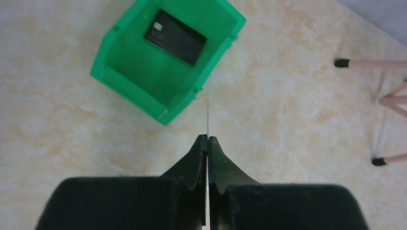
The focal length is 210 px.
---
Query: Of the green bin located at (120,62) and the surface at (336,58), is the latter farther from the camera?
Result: Yes.
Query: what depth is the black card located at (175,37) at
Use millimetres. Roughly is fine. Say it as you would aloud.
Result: Three hundred twenty millimetres.
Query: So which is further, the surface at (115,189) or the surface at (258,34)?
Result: The surface at (258,34).
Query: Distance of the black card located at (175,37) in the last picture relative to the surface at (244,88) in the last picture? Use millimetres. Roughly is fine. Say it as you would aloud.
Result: One hundred forty-five millimetres.
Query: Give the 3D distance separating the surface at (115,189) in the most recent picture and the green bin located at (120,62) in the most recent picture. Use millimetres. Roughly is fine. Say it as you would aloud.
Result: Three hundred three millimetres.
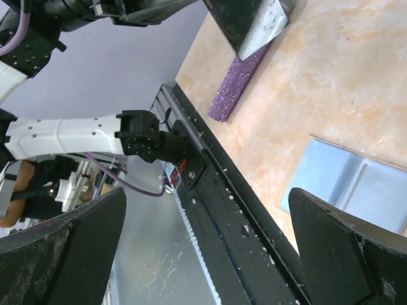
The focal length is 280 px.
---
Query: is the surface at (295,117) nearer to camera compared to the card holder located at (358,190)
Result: No.
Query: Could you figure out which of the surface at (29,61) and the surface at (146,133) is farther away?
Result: The surface at (146,133).
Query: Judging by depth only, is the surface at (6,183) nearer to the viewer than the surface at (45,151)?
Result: No.
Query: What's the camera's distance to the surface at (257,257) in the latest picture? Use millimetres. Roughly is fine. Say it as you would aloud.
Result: Three hundred seventy-four millimetres.
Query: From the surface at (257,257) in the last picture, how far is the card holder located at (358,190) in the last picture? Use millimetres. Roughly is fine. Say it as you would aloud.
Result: One hundred sixty-eight millimetres.
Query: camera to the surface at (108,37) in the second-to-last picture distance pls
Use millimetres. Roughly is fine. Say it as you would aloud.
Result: Two hundred twenty-eight millimetres.
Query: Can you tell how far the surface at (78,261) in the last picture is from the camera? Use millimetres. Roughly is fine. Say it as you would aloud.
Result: Ninety-six millimetres.
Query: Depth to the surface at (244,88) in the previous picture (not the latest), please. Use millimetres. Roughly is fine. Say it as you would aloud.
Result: Three hundred seventy-one millimetres.
